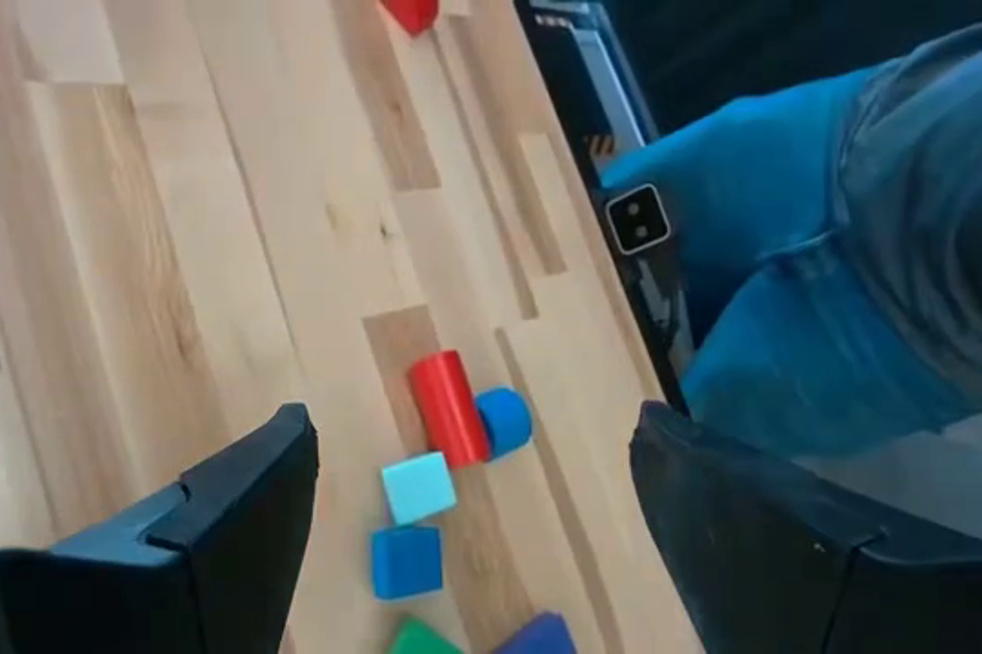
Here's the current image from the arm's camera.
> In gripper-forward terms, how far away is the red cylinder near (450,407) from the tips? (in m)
0.187 m
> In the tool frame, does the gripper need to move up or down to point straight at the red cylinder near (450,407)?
down
